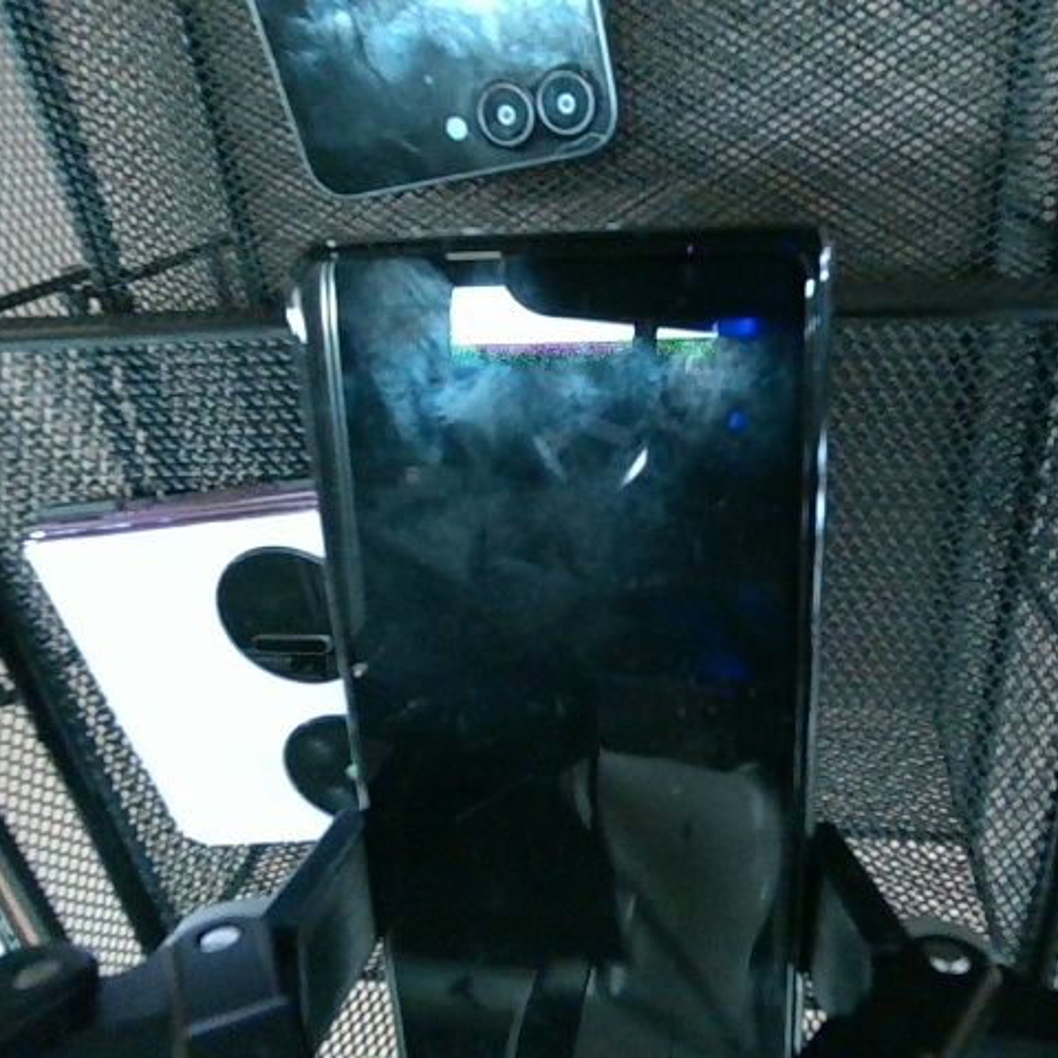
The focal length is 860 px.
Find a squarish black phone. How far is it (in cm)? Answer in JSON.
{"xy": [408, 93], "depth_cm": 18.1}
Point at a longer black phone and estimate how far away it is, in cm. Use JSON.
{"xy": [569, 450], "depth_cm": 11.4}
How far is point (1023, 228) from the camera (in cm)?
23.6
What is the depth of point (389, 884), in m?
0.137
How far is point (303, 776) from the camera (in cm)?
18.7
